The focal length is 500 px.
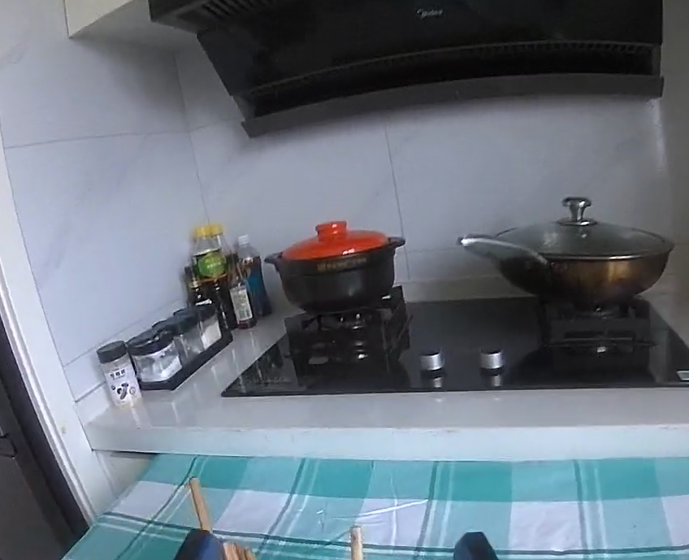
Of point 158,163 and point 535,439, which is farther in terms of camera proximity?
point 158,163

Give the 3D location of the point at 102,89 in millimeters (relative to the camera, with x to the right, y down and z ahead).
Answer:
(-485, -425, 906)

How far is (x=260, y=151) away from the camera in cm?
117.7

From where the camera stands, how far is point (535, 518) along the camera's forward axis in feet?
1.493

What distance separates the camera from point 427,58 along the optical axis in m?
0.903

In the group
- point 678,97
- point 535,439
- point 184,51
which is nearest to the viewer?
point 535,439

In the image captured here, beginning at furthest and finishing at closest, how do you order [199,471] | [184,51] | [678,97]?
[184,51], [678,97], [199,471]

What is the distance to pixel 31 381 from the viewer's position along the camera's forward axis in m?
0.686

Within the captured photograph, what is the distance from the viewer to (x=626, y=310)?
0.721 m

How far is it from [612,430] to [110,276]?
87.6 centimetres

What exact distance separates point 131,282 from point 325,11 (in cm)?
65.4

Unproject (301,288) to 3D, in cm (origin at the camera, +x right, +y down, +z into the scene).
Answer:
(-7.5, 1.4, 87.1)

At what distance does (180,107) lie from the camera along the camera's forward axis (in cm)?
117.2

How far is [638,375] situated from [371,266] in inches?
18.09

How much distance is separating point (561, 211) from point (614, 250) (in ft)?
1.262

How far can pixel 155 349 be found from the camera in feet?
2.774

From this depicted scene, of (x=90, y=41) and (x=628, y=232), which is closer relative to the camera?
(x=628, y=232)

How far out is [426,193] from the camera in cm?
109.4

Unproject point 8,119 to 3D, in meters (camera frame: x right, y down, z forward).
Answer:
(-0.548, -0.310, 0.676)

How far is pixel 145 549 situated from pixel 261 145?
3.057ft

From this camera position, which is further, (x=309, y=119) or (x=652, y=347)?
(x=309, y=119)

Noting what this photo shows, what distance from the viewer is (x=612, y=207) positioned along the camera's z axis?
0.973 meters

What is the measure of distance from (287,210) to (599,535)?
97.0 cm
